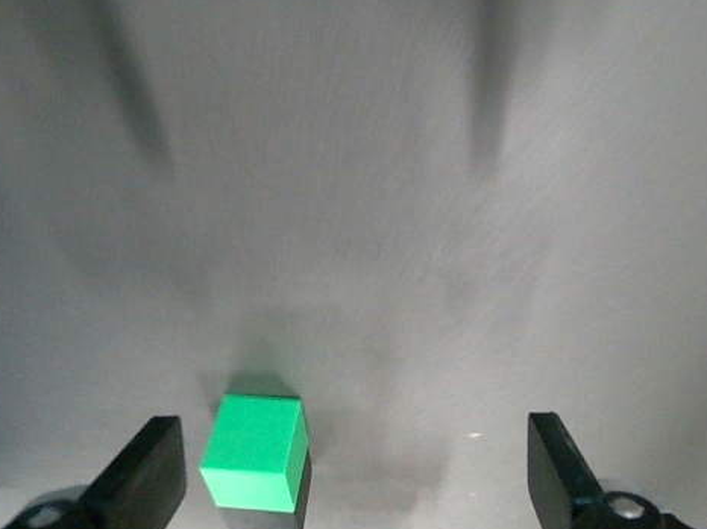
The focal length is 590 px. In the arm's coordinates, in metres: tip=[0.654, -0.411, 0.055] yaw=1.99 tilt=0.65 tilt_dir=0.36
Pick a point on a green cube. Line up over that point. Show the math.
Green cube: pixel (254, 463)
Spot straight below the gripper: (370, 300)
Offset right in the picture: about -0.047 m
Offset up in the picture: about -0.066 m
Picture right, in the arm's axes = (cos(yaw), sin(yaw)) = (cos(1.99), sin(1.99)) = (-0.407, 0.913)
Picture up, in the arm's axes = (-sin(yaw), cos(yaw)) = (-0.913, -0.407)
Move = offset right * picture right + offset up * picture up = -0.047 * (-0.407, 0.913) + (-0.066) * (-0.913, -0.407) = (0.079, -0.016) m
New position = tip + move = (0.654, -0.411) + (0.079, -0.016) = (0.733, -0.427) m
Distance to move = sqrt(0.079^2 + (-0.016)^2) = 0.081 m
Lined up before moving (within 0.02 m)? 0.081 >= 0.02, so no
